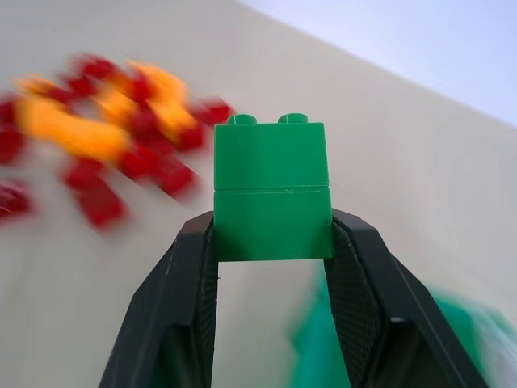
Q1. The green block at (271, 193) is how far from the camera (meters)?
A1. The depth is 0.088 m.

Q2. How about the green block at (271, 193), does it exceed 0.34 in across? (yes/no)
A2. Yes

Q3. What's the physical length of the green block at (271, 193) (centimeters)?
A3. 3.2 cm end to end.

